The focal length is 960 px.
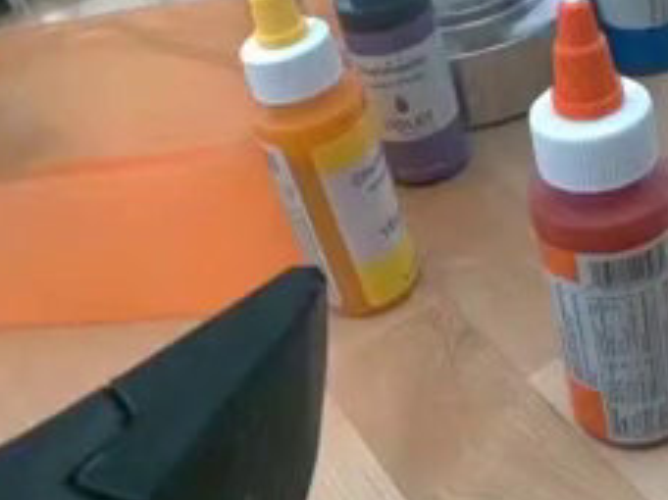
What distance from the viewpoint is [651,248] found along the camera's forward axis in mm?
207

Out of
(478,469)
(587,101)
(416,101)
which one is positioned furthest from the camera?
(416,101)

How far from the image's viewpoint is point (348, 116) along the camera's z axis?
0.278 m

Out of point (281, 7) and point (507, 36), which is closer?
point (281, 7)

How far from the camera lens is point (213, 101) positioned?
1.338 feet

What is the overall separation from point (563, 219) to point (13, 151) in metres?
0.292

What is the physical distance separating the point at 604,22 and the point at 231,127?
0.530 feet

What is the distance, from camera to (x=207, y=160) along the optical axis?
0.292 m

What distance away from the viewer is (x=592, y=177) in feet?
0.647

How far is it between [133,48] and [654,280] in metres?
0.270

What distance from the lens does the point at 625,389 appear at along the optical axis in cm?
23.3

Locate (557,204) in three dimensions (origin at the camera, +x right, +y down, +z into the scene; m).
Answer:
(0.050, -0.010, 0.207)

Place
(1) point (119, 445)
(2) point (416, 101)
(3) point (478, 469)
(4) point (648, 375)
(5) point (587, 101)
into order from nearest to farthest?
(1) point (119, 445) → (5) point (587, 101) → (4) point (648, 375) → (3) point (478, 469) → (2) point (416, 101)

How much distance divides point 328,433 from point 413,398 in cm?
2.7

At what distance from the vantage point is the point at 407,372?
0.297 m

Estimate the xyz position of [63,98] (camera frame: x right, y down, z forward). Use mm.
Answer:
(-116, -67, 428)

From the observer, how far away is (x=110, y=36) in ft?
1.361

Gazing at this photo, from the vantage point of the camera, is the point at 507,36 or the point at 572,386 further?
the point at 507,36

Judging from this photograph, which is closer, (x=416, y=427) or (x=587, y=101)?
(x=587, y=101)

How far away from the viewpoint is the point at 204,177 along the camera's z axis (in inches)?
11.69

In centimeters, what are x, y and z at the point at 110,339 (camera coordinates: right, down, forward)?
(-7.8, 3.1, 35.7)
